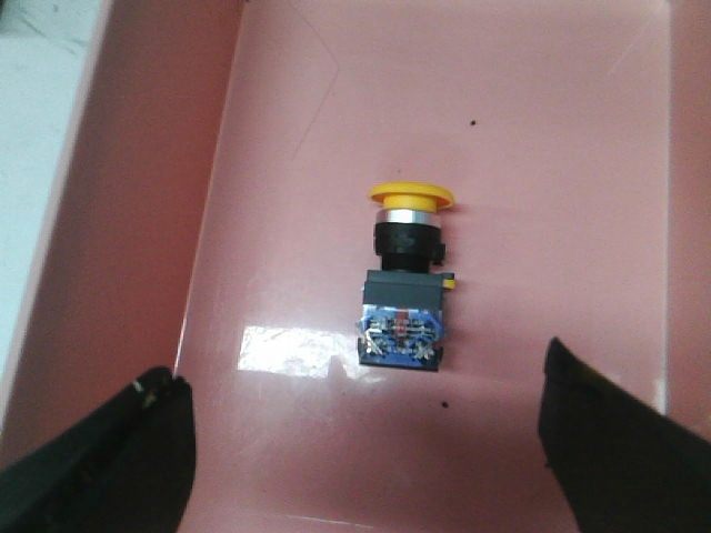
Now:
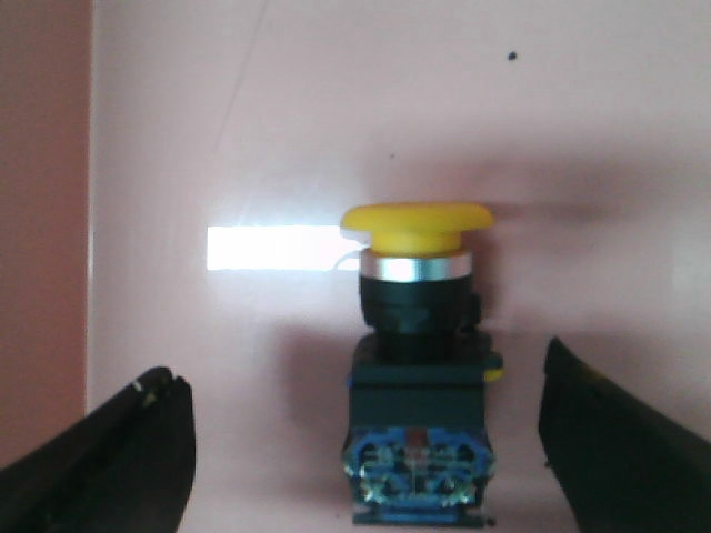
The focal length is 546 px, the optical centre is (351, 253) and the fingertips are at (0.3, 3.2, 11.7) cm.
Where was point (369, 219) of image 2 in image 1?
[384, 187]
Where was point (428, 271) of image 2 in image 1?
[416, 218]
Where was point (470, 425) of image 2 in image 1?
[433, 309]
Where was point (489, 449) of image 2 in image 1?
[443, 325]
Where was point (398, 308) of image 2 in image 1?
[397, 237]
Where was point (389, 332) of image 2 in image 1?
[390, 253]
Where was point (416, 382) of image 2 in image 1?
[403, 280]
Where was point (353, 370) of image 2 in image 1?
[367, 276]
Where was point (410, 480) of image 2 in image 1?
[395, 339]
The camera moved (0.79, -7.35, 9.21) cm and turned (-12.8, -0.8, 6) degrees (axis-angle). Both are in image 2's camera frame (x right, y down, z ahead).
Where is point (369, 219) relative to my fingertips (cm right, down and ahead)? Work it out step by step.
Match in image 1: (384, 187)
Lens distortion: small
Without the rotation = (384, 187) rotated by (12.8, 0.8, -6) degrees = (380, 54)
Shift in y = 54 − 219 = -165 px
Pixels from centre = 54 − 253 = -199 px
Depth = (focal length × move down − pixels from centre × move ahead) ÷ shift = (546 × (-7.35) − (-199) × 9.21) ÷ (-165) = (-4013.1 − (-1832.79)) ÷ (-165) = -2180.31 ÷ (-165) = 13.2 cm
Right of the camera = (x − centre x) × depth ÷ focal length = (369 − 351) × 13.2 ÷ 546 = 0.4 cm
Down from the camera = (y − centre y) × depth ÷ focal length = (219 − 253) × 13.2 ÷ 546 = -0.8 cm
From the fingertips = (right, down, depth) − fingertips = (0.4, -0.8, 13.2) − (0.3, 3.2, 11.7) = (0.1, -4.0, 1.5) cm
Between the fingers? no
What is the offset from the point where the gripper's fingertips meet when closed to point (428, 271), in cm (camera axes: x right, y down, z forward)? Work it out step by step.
Match in image 1: (416, 218)
Lens distortion: small
Without the rotation = (416, 218) rotated by (12.8, 0.8, -6) degrees = (416, 84)
Shift in y = 84 − 271 = -187 px
Pixels from centre = 84 − 253 = -169 px
Depth = (focal length × move down − pixels from centre × move ahead) ÷ shift = (546 × (-7.35) − (-169) × 9.21) ÷ (-187) = (-4013.1 − (-1556.49)) ÷ (-187) = -2456.61 ÷ (-187) = 13.1 cm
Right of the camera = (x − centre x) × depth ÷ focal length = (428 − 351) × 13.1 ÷ 546 = 1.8 cm
Down from the camera = (y − centre y) × depth ÷ focal length = (271 − 253) × 13.1 ÷ 546 = 0.4 cm
From the fingertips = (right, down, depth) − fingertips = (1.8, 0.4, 13.1) − (0.3, 3.2, 11.7) = (1.5, -2.8, 1.4) cm
Between the fingers? no
